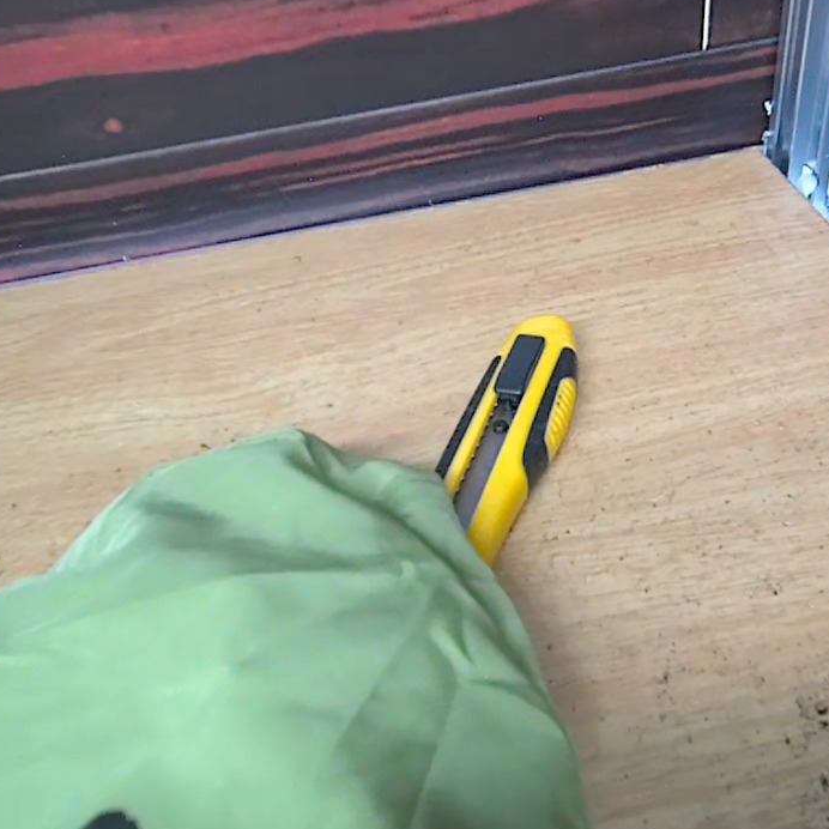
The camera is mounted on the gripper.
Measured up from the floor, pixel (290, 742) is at 5 cm.
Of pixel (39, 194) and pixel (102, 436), pixel (102, 436) is lower.
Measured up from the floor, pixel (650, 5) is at 7 cm.
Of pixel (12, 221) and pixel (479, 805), pixel (12, 221) is lower.
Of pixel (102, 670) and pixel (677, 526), pixel (677, 526) is lower.
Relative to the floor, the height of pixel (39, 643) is 6 cm.
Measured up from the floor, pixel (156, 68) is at 8 cm.
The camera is 20 cm above the floor.
